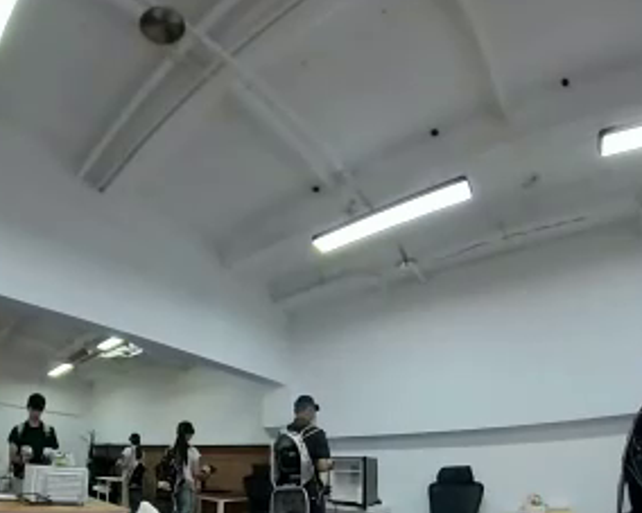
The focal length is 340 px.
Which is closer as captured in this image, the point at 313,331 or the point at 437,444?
the point at 437,444

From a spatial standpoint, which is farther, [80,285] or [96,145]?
[96,145]

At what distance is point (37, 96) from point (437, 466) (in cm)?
441.0

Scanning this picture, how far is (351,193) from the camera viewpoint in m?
3.092

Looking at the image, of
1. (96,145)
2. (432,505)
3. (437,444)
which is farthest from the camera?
(437,444)

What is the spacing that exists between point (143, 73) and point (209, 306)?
197.7cm

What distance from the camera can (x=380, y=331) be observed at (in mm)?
3718

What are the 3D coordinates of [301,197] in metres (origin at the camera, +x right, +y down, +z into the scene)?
(-0.153, -0.504, 3.192)

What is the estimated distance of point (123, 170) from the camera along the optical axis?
7.911 ft

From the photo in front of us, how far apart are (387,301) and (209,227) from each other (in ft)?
6.430

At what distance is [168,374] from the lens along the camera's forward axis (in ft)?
16.235

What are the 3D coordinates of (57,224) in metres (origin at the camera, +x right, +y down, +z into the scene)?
(-1.780, -0.371, 2.039)

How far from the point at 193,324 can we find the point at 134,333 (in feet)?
2.093

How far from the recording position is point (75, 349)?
4238 mm

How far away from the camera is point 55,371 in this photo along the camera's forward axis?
4283 mm

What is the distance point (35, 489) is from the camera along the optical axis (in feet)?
3.950

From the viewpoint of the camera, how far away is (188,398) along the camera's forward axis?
4.540 metres

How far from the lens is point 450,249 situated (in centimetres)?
357.7

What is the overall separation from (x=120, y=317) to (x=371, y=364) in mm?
2517

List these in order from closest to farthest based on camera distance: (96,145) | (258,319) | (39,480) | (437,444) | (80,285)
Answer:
(39,480)
(80,285)
(96,145)
(437,444)
(258,319)

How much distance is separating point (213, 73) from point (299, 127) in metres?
0.708

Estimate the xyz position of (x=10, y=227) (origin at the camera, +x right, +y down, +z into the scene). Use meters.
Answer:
(-1.932, -0.378, 1.714)

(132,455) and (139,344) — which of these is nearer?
(139,344)
